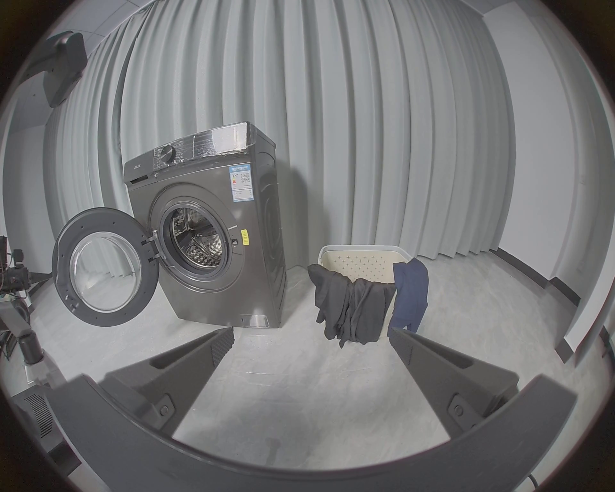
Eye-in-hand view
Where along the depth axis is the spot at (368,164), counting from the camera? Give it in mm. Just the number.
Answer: 932
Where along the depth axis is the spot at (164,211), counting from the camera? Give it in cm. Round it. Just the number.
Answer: 50
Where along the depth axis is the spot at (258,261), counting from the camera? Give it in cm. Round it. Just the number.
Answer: 58
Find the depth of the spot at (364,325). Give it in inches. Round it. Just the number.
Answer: 22
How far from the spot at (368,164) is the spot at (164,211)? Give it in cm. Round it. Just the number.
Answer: 108
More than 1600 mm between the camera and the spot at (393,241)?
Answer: No
